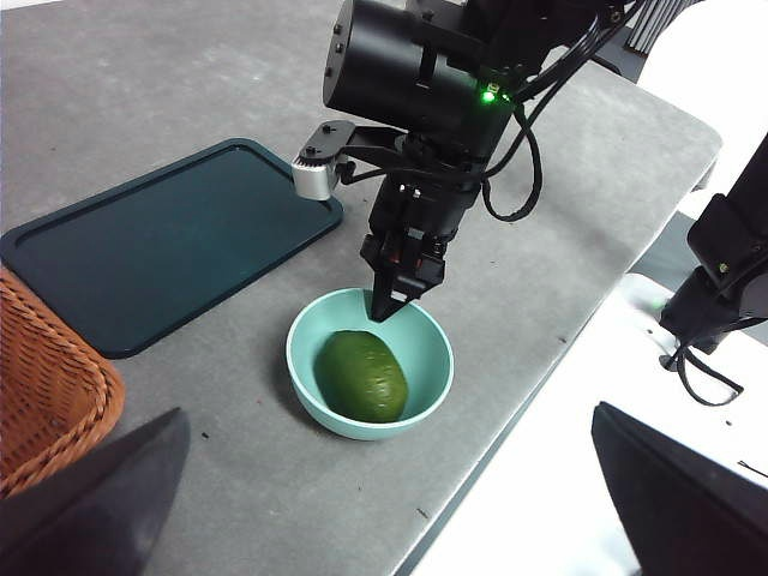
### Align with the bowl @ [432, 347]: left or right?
Right.

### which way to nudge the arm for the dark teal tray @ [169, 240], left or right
Left.

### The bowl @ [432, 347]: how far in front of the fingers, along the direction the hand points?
267 millimetres.

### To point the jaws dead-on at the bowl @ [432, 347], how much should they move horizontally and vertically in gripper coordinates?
Right: 29 millimetres, then down: 116 millimetres.

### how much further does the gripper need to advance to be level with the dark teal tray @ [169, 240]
363 millimetres.

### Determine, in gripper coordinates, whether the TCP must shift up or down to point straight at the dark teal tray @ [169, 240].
Down.

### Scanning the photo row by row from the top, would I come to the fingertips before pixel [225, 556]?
Yes.

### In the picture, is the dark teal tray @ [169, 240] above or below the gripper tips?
Above.

